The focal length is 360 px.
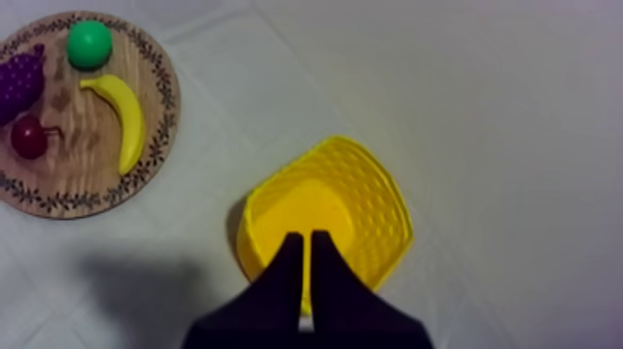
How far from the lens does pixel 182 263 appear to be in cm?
39.9

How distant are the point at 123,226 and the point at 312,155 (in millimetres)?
248

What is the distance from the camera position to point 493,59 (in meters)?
0.448

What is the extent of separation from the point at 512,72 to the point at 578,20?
126mm

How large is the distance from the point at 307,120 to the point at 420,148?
19.5 cm

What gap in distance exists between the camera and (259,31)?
57.8cm

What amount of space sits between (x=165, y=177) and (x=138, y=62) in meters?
0.171

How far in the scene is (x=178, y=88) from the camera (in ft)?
1.487

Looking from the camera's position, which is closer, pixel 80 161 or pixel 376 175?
pixel 80 161

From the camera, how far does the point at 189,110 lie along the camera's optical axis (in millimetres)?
466

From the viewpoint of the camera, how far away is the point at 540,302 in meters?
0.599

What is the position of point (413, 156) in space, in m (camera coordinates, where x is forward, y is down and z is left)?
(0.609, -0.033, -0.157)

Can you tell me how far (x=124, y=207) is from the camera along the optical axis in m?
0.381

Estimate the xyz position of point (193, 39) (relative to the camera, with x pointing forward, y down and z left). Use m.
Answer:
(0.503, -0.210, 0.198)

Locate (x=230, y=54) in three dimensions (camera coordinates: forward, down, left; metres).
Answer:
(0.531, -0.190, 0.143)

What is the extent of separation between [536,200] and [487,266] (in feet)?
0.611

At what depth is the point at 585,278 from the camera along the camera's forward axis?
1.689 ft

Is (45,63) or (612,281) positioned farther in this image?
(612,281)

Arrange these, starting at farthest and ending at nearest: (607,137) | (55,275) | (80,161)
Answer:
(607,137) > (80,161) > (55,275)

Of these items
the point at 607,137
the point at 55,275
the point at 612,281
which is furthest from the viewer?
the point at 612,281

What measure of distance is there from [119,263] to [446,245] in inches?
21.83

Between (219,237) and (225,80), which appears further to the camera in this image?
(225,80)

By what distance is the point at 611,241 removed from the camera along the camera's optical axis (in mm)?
454
